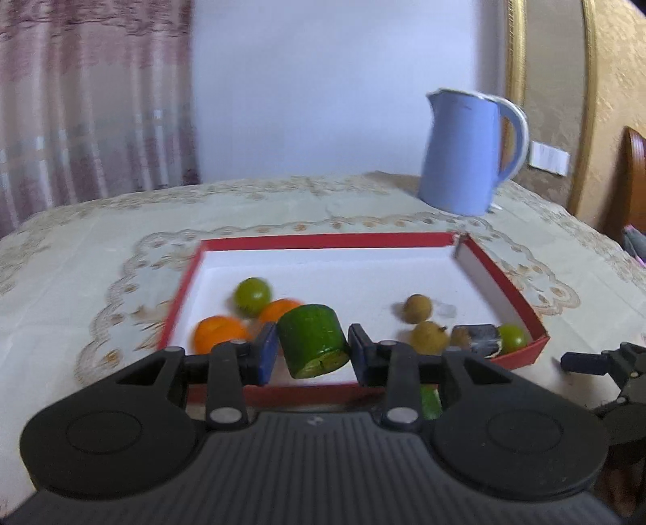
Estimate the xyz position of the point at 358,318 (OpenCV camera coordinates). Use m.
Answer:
(0.038, 0.055, 0.264)

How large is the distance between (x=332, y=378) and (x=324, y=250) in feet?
0.528

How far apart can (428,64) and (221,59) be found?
797 millimetres

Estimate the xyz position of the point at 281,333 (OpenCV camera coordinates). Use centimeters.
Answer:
(-1.6, 3.7, 14.2)

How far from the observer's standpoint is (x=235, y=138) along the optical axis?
3.789 ft

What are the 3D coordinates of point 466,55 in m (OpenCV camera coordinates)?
(0.537, -0.715, 0.790)

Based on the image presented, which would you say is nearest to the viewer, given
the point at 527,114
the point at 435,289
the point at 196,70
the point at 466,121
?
the point at 435,289

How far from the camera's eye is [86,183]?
0.725 m

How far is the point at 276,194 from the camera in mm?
541

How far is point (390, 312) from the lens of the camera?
27.4 centimetres

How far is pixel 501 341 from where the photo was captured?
19.6 centimetres

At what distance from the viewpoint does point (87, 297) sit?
267 mm

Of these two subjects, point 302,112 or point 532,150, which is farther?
point 302,112

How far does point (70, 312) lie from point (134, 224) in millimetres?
216

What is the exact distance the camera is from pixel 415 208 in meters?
0.512

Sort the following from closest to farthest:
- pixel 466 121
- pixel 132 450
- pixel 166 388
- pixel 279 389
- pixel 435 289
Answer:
pixel 132 450, pixel 166 388, pixel 279 389, pixel 435 289, pixel 466 121

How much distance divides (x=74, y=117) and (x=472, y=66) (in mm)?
1320

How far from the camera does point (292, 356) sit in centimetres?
13.5

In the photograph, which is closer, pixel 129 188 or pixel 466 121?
pixel 466 121

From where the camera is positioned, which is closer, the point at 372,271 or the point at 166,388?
the point at 166,388

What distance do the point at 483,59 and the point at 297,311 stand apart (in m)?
1.139

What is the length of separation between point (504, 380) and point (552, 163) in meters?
1.125

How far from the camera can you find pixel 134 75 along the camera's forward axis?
2.606 ft
